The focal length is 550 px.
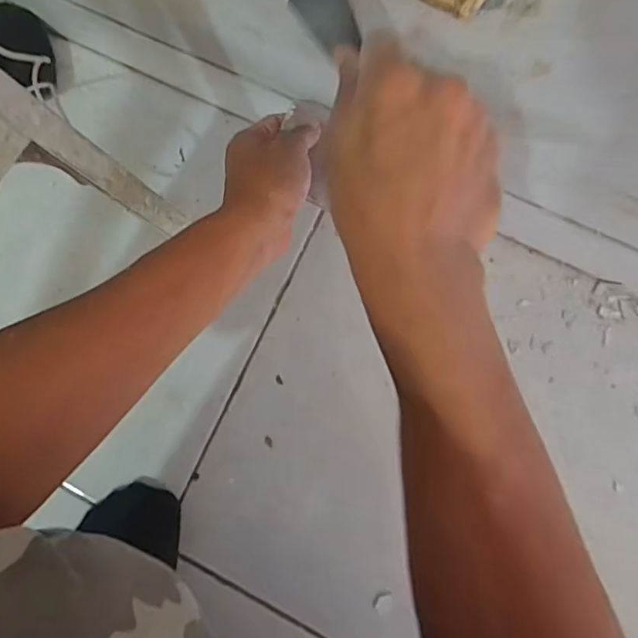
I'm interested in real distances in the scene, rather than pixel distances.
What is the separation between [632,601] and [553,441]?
0.134m

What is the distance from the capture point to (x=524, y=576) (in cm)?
25.7

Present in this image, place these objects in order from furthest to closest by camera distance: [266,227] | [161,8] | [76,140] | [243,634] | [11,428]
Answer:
1. [243,634]
2. [161,8]
3. [266,227]
4. [76,140]
5. [11,428]

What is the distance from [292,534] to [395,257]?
1.157 feet

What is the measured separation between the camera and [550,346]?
1.858 feet

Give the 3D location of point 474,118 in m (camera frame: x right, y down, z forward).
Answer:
(0.070, -0.093, 0.250)

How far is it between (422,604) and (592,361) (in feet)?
1.176

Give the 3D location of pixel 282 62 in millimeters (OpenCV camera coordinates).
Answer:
(-30, -211, 418)

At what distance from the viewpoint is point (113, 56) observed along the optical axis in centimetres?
52.7

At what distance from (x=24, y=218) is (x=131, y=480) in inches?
10.99

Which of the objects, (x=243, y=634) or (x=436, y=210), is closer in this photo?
(x=436, y=210)

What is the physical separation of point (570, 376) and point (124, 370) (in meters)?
0.430

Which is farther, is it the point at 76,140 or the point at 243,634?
the point at 243,634

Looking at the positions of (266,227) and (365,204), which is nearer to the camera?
(365,204)

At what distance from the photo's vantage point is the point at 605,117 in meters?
0.341

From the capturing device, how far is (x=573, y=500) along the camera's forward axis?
1.818 ft

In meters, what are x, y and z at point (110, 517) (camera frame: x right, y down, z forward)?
(-0.188, 0.171, 0.497)

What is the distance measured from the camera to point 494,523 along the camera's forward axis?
25.6cm

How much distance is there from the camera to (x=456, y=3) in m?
0.271

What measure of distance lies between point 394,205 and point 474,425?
3.97 inches

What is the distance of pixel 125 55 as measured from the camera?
51.5 centimetres

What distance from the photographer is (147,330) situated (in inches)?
11.97

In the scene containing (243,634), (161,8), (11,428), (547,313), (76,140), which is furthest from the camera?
(547,313)
